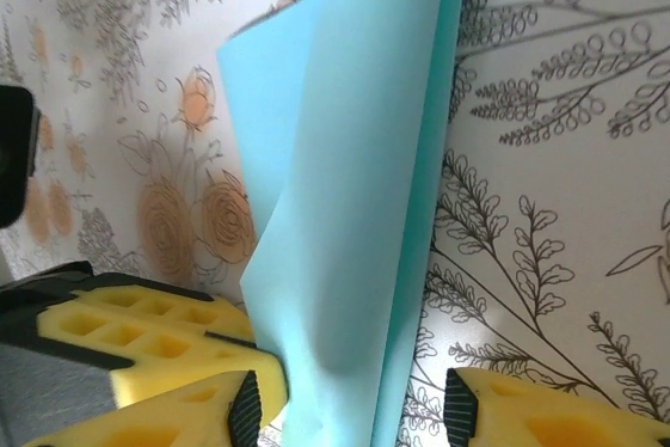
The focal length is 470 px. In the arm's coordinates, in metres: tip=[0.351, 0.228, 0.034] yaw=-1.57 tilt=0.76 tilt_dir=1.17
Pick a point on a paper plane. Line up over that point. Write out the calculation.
Paper plane: pixel (344, 225)
Where the gripper would land: (400, 359)
Gap right in the image ≈ -0.008 m
Gap up in the image ≈ 0.032 m
Image right, in the arm's axes = (cos(yaw), sin(yaw)) = (cos(-1.57), sin(-1.57)) = (0.001, -1.000)
Image up, in the arm's axes = (-sin(yaw), cos(yaw)) = (1.000, 0.001)
Move = gap right * image right + gap up * image up = -0.008 * (0.001, -1.000) + 0.032 * (1.000, 0.001) = (0.032, 0.008) m
Goal = tip + move = (0.351, 0.228) + (0.032, 0.008) = (0.383, 0.236) m
Distance to move = sqrt(0.032^2 + 0.008^2) = 0.033 m
Lined up before the move (within 0.02 m)? 0.033 >= 0.02, so no
